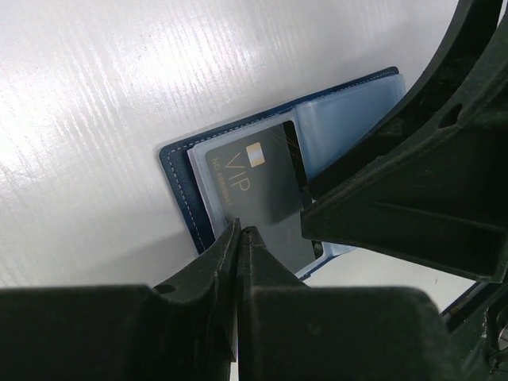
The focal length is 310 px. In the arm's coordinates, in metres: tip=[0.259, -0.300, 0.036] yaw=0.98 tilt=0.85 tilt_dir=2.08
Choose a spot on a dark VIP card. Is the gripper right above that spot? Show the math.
Dark VIP card: at (256, 178)
Spot straight below the gripper: (226, 224)
Error right in the picture ≈ 0.014 m
Error up in the picture ≈ 0.025 m
Picture right, in the arm's axes = (cos(yaw), sin(yaw)) = (cos(0.98), sin(0.98)) = (0.557, 0.830)
Picture up, in the arm's axes = (-sin(yaw), cos(yaw)) = (-0.830, 0.557)
Move = error right * picture right + error up * picture up = 0.014 * (0.557, 0.830) + 0.025 * (-0.830, 0.557) = (-0.013, 0.026) m
New position = tip + move = (0.259, -0.300) + (-0.013, 0.026) = (0.246, -0.274) m
Distance to move = sqrt((-0.013)^2 + 0.026^2) = 0.029 m
Lined up (within 0.02 m)? 0.029 >= 0.02, so no
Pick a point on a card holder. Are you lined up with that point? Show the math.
Card holder: at (334, 117)
Spot straight below the gripper: (226, 224)
Error right in the picture ≈ 0.058 m
Error up in the picture ≈ 0.057 m
Picture right, in the arm's axes = (cos(yaw), sin(yaw)) = (cos(0.98), sin(0.98)) = (0.557, 0.830)
Picture up, in the arm's axes = (-sin(yaw), cos(yaw)) = (-0.830, 0.557)
Move = error right * picture right + error up * picture up = 0.058 * (0.557, 0.830) + 0.057 * (-0.830, 0.557) = (-0.015, 0.080) m
New position = tip + move = (0.259, -0.300) + (-0.015, 0.080) = (0.244, -0.220) m
Distance to move = sqrt((-0.015)^2 + 0.080^2) = 0.081 m
Lined up (within 0.02 m)? 0.081 >= 0.02, so no
